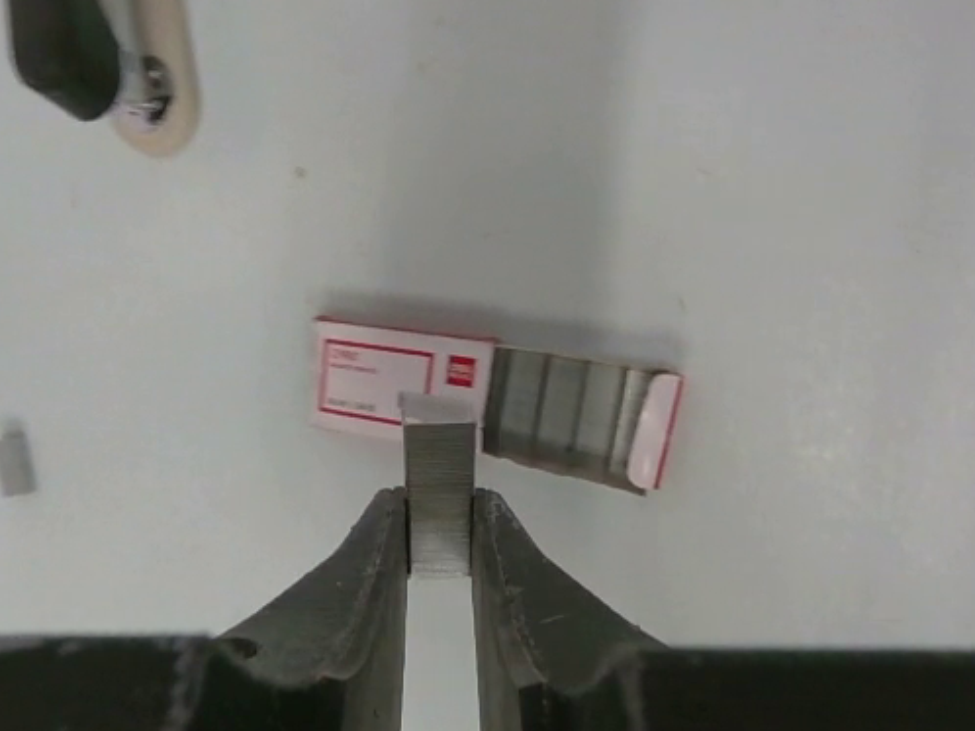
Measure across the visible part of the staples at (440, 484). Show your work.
Real size ≈ 1.2 cm
Endpoints: (406, 484), (474, 484)
Size in pixels = 474 − 406 = 68 px
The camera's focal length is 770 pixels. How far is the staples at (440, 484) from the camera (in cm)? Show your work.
Depth = focal length × real size / size in pixels = 770 × 1.2 / 68 = 13.6 cm
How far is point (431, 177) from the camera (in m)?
0.259
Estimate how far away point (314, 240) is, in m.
0.277
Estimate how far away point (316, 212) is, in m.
0.275
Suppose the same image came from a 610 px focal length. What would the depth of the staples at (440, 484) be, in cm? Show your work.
Depth = focal length × real size / size in pixels = 610 × 1.2 / 68 = 10.8 cm
